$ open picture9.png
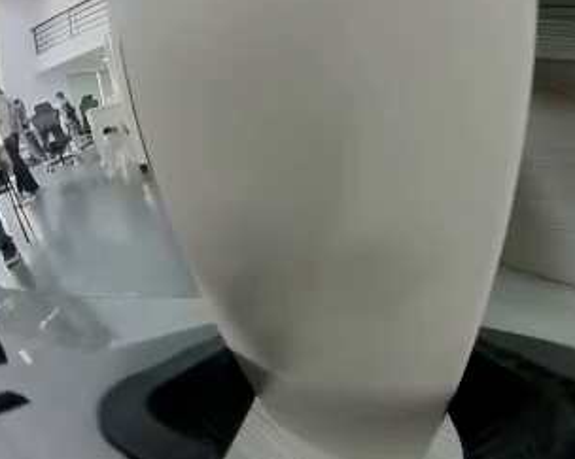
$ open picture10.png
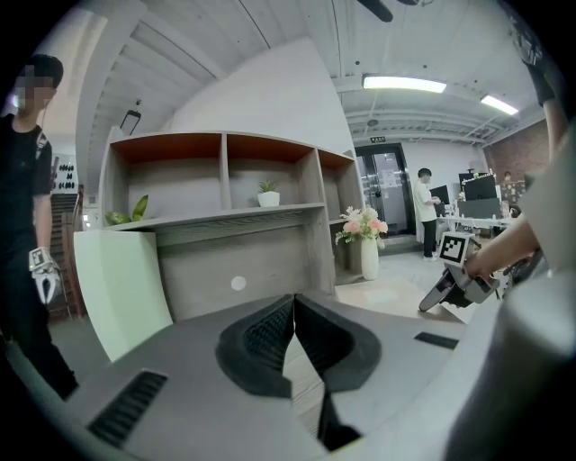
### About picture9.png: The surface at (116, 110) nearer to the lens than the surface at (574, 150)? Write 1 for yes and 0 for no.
0

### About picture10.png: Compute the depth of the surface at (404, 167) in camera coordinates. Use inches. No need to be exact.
105 inches

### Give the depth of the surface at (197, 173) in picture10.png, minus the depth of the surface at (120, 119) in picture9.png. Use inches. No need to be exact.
-106 inches

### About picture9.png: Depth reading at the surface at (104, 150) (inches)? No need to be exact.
127 inches

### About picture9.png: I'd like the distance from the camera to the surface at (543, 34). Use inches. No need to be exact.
6 inches

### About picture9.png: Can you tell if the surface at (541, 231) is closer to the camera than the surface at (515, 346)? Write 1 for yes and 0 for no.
0

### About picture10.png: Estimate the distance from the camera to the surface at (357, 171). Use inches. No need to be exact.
23 inches

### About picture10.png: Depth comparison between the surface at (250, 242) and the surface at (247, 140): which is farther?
The surface at (250, 242)

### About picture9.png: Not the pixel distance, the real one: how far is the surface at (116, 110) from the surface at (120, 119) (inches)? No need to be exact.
5 inches

